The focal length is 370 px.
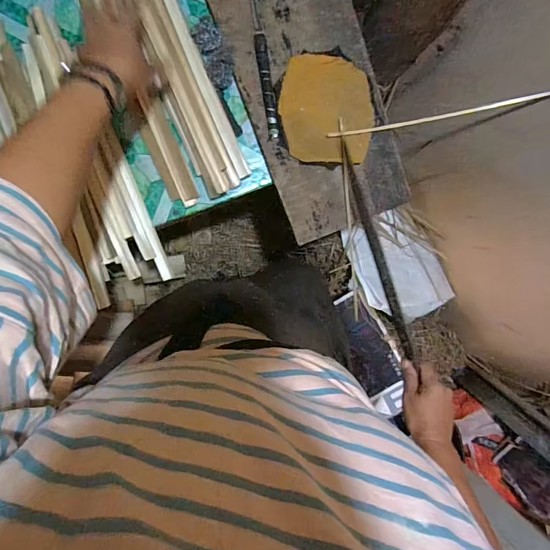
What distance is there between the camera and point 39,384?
9.04 inches

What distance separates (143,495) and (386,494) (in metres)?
0.14

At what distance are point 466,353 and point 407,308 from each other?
0.36m

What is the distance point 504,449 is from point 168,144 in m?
1.29

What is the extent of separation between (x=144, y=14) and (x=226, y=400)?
574mm

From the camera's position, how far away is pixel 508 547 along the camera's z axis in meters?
0.66

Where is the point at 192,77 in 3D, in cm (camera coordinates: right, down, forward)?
(-12.8, -30.2, 56.1)

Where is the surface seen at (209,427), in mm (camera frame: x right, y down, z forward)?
(-38, 88, 210)

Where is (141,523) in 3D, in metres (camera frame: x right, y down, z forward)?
(-0.057, 0.107, 0.154)

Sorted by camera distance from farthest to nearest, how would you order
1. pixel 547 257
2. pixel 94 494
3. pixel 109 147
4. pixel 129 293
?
pixel 547 257
pixel 129 293
pixel 109 147
pixel 94 494

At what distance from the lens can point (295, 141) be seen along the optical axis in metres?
0.60

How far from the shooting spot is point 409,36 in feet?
1.91

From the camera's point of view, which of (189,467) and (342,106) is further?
(342,106)

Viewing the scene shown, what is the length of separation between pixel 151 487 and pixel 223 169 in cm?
48.9

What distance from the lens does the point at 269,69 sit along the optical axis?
577mm

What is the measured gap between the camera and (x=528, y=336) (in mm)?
1080

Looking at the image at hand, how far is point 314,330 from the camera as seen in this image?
3.680 feet

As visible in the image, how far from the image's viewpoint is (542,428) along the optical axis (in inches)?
41.56

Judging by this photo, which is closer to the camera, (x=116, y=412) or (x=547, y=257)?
(x=116, y=412)

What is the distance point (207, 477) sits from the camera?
0.18m

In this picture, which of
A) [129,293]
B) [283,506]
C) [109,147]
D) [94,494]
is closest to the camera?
[94,494]

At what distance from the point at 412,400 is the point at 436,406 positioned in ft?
0.10

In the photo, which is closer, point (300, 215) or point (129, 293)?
point (300, 215)
